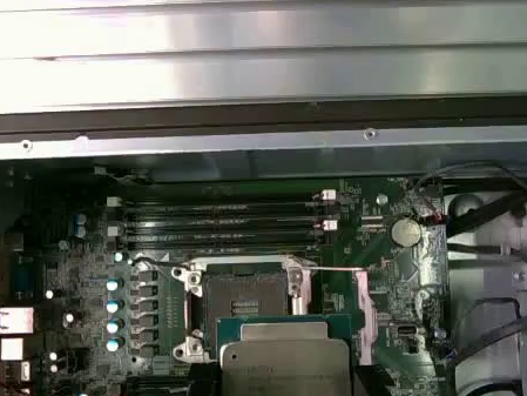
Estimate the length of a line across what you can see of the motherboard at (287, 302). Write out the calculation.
Physical size ≈ 28.5 cm
Edge pixels: (29, 307), (448, 300)
Apparent size = √((448 - 29)² + (307 - 300)²) = 419 px
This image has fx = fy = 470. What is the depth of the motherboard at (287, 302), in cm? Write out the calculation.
Depth = focal length × physical size / apparent size = 470 × 28.5 / 419 = 32.0 cm
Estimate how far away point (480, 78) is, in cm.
35.2
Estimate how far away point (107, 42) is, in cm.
36.3
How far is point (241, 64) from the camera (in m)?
0.359
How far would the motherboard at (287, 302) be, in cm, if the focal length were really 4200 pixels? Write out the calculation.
Depth = focal length × physical size / apparent size = 4200 × 28.5 / 419 = 285.7 cm
